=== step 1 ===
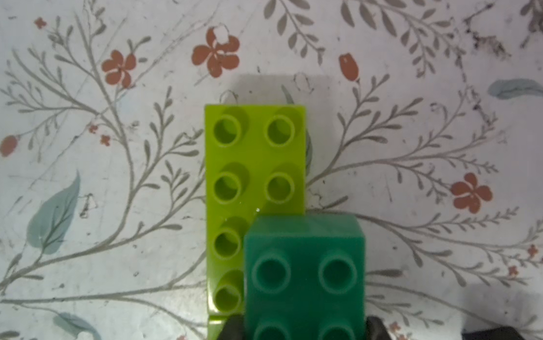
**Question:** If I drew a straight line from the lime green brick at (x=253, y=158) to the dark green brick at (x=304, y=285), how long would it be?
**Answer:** 4.0 centimetres

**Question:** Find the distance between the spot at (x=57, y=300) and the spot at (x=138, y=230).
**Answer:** 4.1 centimetres

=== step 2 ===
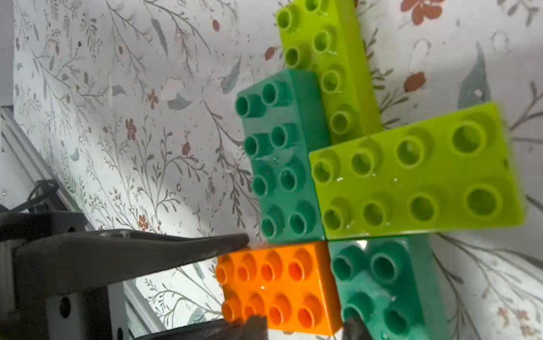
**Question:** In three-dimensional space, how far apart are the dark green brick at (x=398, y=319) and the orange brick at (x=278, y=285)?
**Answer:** 4.9 centimetres

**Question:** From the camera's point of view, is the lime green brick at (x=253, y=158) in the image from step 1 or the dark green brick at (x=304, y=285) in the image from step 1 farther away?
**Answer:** the lime green brick

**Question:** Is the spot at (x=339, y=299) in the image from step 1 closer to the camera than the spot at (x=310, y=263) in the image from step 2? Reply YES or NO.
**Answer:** YES

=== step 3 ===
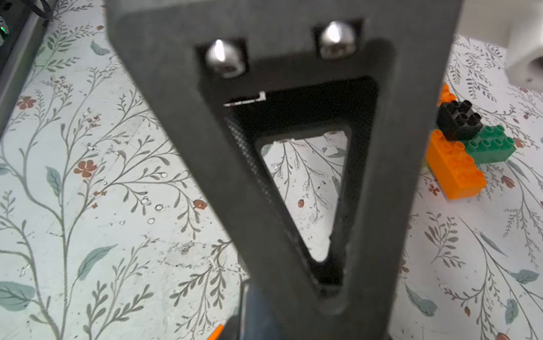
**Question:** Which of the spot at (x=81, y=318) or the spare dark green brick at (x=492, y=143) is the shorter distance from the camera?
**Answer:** the spot at (x=81, y=318)

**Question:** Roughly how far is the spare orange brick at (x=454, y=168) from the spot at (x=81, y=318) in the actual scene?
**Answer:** 30.6 centimetres

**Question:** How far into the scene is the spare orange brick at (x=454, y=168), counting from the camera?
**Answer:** 28.5 centimetres

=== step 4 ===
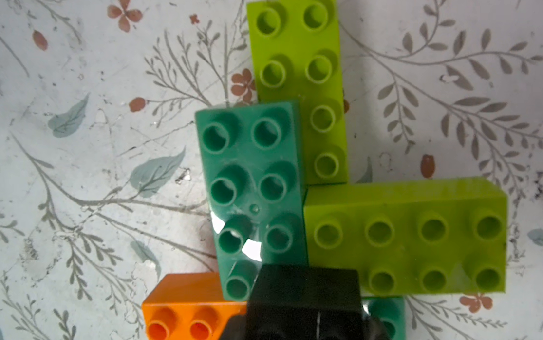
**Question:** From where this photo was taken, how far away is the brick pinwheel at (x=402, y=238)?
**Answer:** 10.2 centimetres

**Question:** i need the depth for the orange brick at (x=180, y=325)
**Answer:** 12.9 centimetres

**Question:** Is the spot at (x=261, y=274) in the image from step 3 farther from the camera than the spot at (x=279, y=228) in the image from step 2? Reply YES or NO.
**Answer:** NO

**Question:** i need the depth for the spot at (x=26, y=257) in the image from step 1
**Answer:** 13.8 centimetres

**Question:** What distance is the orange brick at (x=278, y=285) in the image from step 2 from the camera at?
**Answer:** 13.6 centimetres

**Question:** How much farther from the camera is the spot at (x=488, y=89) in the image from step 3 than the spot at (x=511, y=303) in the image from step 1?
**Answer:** 31.8 centimetres

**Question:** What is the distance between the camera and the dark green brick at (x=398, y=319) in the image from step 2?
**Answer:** 10.6 centimetres

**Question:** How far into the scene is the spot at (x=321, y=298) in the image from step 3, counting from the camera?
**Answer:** 6.9 centimetres

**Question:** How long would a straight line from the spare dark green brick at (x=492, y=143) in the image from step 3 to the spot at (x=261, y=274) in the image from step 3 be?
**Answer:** 33.6 centimetres

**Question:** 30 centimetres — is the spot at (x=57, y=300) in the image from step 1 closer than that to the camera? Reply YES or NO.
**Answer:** YES

